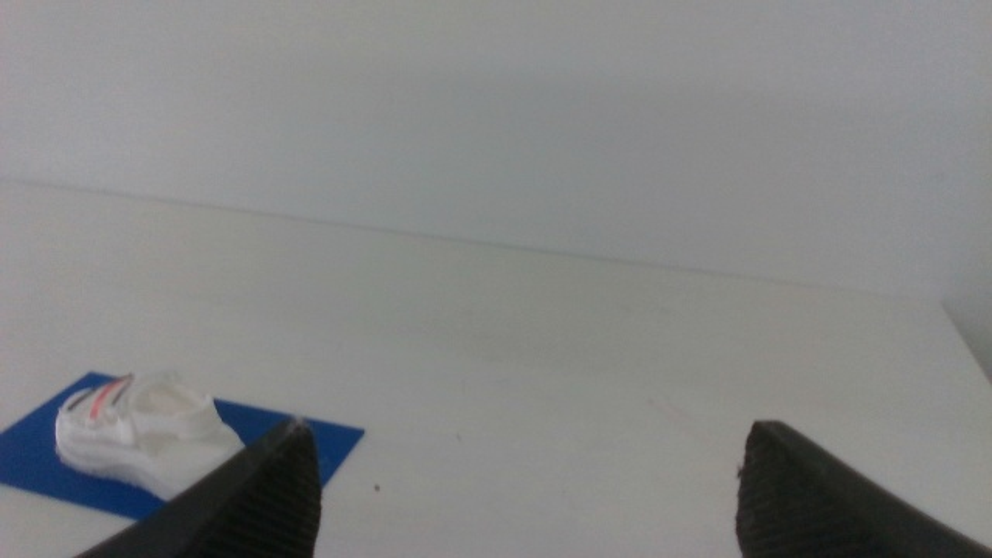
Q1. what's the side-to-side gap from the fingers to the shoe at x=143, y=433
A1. left by 18.9 centimeters

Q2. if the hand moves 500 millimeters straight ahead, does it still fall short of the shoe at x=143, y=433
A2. no

